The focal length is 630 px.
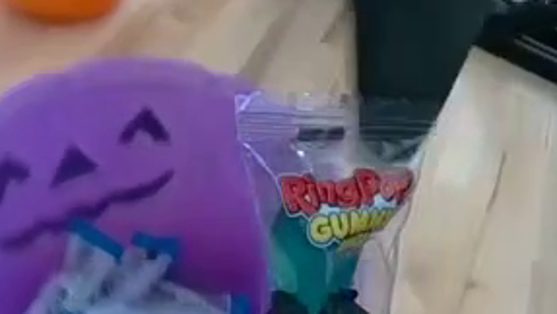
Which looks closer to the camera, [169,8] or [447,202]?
[447,202]

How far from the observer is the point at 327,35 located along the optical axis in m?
0.572

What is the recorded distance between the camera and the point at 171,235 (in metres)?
0.376

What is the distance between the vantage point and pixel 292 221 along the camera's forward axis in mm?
106

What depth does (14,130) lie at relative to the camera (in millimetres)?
280

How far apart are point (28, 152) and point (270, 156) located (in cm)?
22.1

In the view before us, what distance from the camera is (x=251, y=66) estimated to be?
1.714ft

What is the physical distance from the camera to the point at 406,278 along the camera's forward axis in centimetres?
42.7

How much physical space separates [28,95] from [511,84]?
46.0 cm

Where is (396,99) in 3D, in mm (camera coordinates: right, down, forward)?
(22, -11, 120)

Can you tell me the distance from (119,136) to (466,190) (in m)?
0.287

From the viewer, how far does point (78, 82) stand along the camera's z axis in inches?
11.54

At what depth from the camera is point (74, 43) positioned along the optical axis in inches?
19.15

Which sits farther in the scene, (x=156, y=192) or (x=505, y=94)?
(x=505, y=94)

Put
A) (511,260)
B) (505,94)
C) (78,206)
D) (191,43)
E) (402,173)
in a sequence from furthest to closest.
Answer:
(505,94)
(191,43)
(511,260)
(78,206)
(402,173)

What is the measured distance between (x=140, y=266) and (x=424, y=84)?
0.874 ft

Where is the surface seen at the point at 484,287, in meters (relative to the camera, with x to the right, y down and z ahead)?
(0.144, 0.092, 0.440)
